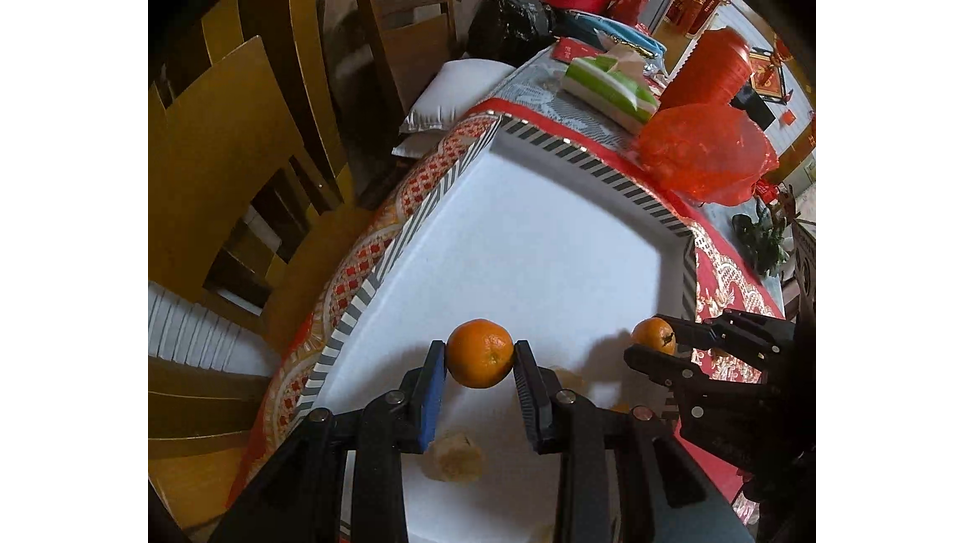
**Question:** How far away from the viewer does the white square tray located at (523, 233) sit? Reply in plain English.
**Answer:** 19 cm or so.

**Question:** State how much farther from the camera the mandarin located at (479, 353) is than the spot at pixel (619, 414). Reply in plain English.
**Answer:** The mandarin located at (479, 353) is farther by 4 cm.

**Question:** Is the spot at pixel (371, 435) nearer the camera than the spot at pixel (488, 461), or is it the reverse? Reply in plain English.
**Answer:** Looks like the spot at pixel (371, 435).

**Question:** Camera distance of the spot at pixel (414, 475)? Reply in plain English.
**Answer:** Approximately 12 cm.

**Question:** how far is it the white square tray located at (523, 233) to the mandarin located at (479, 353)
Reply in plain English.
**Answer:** Around 11 cm, point to point.

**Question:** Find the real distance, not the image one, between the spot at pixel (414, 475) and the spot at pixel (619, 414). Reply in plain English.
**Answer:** roughly 12 cm

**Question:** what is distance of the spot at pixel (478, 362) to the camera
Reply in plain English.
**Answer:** Close to 10 cm.

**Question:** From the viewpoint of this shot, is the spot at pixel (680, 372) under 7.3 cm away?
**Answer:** no

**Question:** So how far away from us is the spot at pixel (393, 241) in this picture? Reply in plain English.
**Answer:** The depth is 13 cm.

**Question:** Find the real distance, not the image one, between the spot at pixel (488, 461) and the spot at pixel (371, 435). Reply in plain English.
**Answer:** Looks like 10 cm.

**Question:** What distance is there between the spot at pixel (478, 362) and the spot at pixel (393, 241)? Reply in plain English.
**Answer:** approx 8 cm

